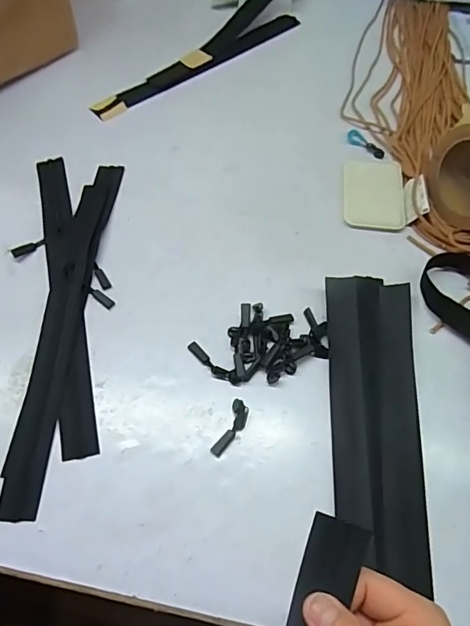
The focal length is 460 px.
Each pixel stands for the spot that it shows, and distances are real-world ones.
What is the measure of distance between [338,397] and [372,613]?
197mm

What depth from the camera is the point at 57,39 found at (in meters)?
0.622

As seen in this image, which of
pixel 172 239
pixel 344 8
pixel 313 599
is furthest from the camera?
pixel 344 8

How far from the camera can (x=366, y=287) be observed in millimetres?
467

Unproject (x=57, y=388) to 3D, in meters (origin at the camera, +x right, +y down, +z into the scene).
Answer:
(-0.158, 0.067, 0.412)

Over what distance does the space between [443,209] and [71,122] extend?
1.482 ft

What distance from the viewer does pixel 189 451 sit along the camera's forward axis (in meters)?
0.390

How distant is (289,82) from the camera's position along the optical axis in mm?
635

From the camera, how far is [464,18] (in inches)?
28.11

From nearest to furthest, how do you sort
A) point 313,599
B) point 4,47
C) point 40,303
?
point 313,599
point 40,303
point 4,47

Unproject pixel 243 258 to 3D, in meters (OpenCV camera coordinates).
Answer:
(0.009, -0.058, 0.493)

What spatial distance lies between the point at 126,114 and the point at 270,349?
0.372m

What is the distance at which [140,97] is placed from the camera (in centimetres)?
61.2

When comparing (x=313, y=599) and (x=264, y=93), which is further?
(x=264, y=93)

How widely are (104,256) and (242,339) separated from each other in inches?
6.74

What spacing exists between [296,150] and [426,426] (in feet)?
1.169

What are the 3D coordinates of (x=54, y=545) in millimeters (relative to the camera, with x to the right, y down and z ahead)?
(-139, 179, 352)

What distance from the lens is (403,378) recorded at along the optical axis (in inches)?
16.61

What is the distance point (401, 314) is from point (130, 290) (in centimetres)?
27.1

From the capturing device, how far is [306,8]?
0.722 metres

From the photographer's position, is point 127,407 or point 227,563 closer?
point 227,563

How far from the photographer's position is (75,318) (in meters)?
0.447

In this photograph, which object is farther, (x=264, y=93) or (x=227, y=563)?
(x=264, y=93)
